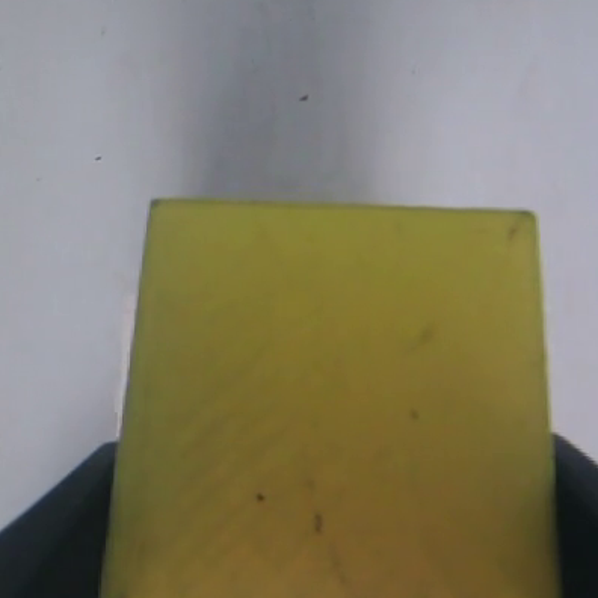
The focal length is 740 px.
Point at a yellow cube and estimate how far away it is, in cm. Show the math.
Location: (334, 450)
Opposite edges: (125, 409), (549, 425)
Size in the image = √((549 − 125)² + (425 − 409)²) = 424 px
Actual size ≈ 5.8 cm
Depth = focal length × actual size ÷ size in the image = 740 × 5.8 ÷ 424 = 10.1 cm
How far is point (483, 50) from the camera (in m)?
0.303
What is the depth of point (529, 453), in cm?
10.0
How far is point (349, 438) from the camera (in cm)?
10.0
